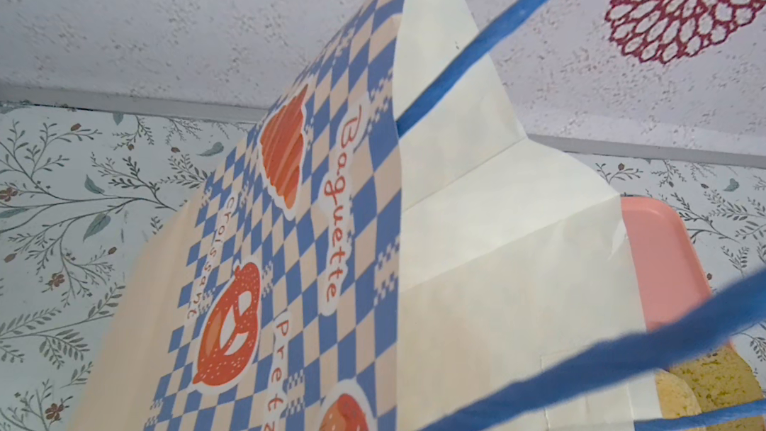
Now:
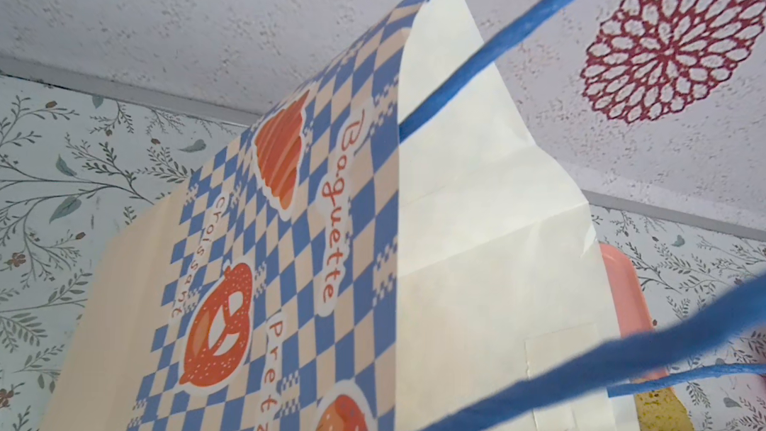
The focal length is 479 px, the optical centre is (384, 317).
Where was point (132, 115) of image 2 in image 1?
[152, 127]
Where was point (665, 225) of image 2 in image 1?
[715, 169]
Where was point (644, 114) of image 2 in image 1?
[681, 51]
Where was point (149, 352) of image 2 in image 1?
[166, 353]
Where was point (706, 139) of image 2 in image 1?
[755, 68]
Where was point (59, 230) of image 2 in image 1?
[92, 247]
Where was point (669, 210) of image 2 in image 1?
[719, 153]
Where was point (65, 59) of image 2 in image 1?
[85, 81]
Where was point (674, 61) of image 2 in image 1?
out of view
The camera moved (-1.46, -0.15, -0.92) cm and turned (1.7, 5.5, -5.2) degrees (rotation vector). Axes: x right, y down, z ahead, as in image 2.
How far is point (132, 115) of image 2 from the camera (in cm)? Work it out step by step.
In image 1: (152, 127)
Lens distortion: small, but non-square pixels can throw off triangulation
Depth by eye ~ 49.8 cm
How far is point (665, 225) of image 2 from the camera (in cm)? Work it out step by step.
In image 1: (715, 169)
Lens distortion: small, but non-square pixels can throw off triangulation
Depth by eye ~ 64.3 cm
